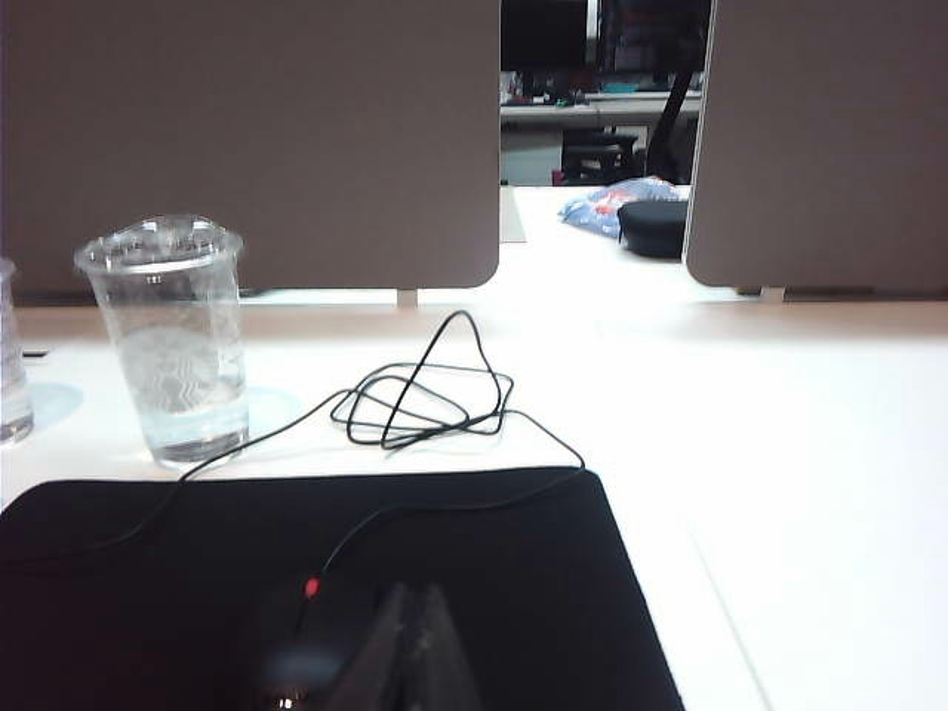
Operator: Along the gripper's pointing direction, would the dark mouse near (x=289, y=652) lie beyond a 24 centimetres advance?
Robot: No.
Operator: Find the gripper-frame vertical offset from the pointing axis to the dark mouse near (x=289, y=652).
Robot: Down by 16.2 centimetres.
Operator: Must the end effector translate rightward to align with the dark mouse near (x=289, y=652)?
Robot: No.
